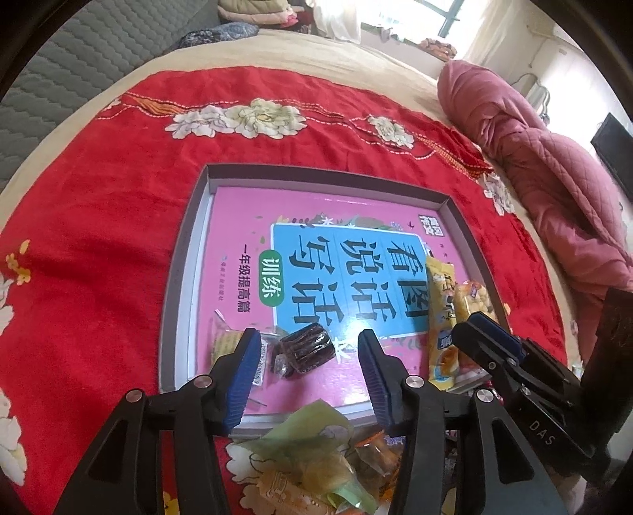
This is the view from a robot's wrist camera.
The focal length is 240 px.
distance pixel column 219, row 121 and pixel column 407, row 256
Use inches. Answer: approximately 12 in
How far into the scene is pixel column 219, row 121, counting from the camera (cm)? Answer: approximately 28 cm
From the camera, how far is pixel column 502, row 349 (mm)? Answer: approximately 112 mm
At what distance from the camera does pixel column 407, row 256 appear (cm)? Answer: approximately 24 cm
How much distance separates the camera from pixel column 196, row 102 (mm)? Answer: approximately 302 mm
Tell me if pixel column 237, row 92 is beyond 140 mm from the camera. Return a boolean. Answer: true
